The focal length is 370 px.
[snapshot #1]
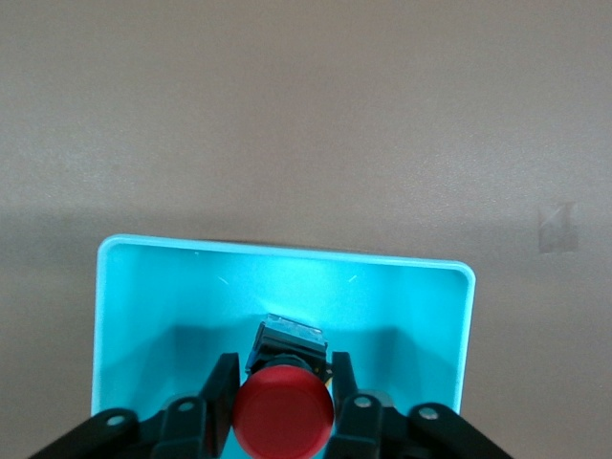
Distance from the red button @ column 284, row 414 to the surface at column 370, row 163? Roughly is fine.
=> 0.13 m
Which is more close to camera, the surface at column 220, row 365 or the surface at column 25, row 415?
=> the surface at column 220, row 365
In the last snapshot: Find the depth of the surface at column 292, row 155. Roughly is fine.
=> 0.20 m
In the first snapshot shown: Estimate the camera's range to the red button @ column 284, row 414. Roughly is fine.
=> 0.13 m
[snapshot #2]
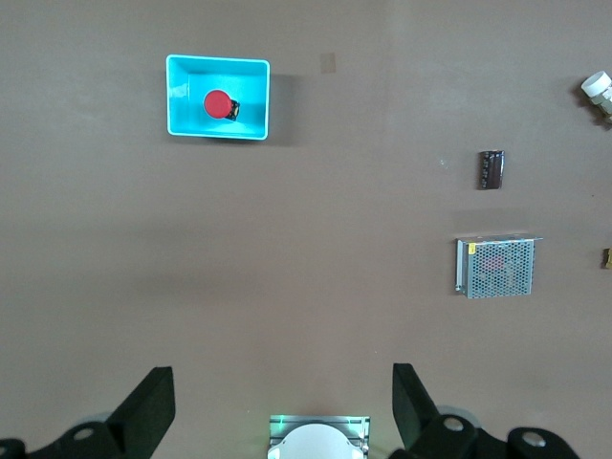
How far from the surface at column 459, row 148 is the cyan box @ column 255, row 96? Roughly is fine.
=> 0.34 m
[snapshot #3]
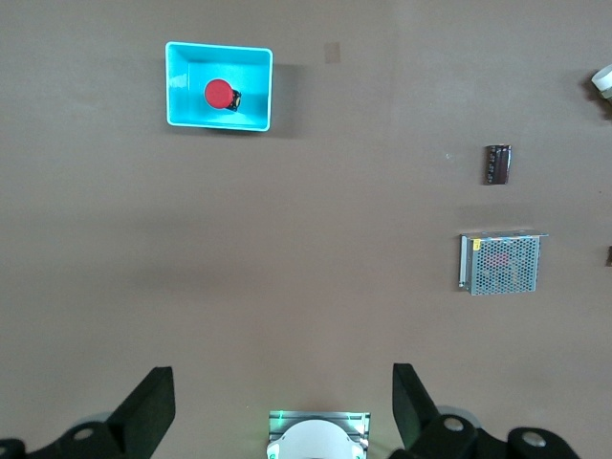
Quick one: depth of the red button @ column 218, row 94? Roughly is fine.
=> 0.50 m
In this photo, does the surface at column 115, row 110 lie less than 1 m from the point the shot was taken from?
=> yes
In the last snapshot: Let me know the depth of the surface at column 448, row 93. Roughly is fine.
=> 0.58 m
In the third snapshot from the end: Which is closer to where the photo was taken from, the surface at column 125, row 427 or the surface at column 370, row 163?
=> the surface at column 125, row 427
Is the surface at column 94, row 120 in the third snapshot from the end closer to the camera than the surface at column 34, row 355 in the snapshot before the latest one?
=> yes
